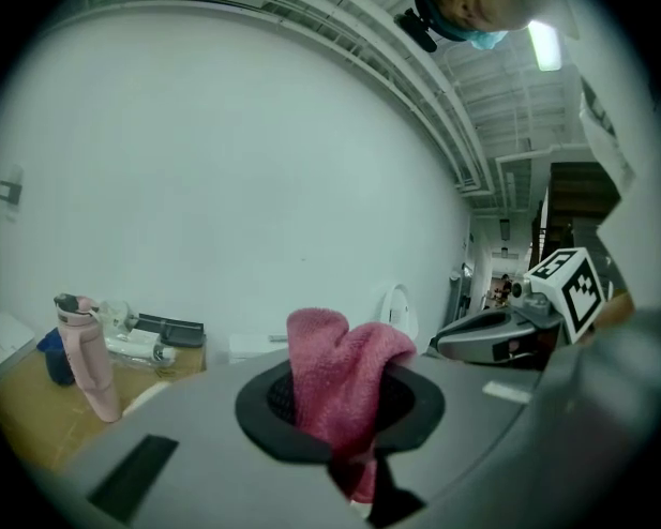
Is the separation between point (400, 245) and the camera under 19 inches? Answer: Nope
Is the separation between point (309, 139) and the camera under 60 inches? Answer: Yep
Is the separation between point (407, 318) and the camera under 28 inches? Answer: Nope
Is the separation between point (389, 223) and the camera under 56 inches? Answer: Yep
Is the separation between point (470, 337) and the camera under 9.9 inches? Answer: Yep
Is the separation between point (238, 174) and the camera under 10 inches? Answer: Nope
